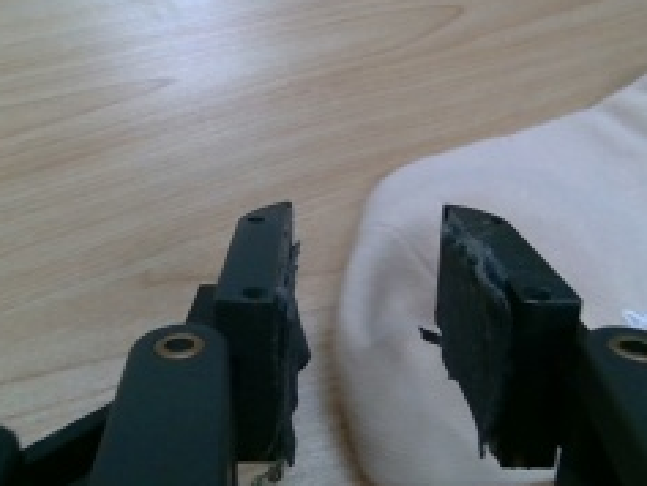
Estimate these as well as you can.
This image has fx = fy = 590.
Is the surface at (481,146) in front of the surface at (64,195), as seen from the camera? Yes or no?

no

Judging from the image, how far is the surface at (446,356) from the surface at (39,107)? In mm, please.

119

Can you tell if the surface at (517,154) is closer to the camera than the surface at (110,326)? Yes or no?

no

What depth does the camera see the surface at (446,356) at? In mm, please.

98

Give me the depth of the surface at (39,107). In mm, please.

150

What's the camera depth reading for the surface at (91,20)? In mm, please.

171

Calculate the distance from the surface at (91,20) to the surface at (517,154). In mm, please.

127

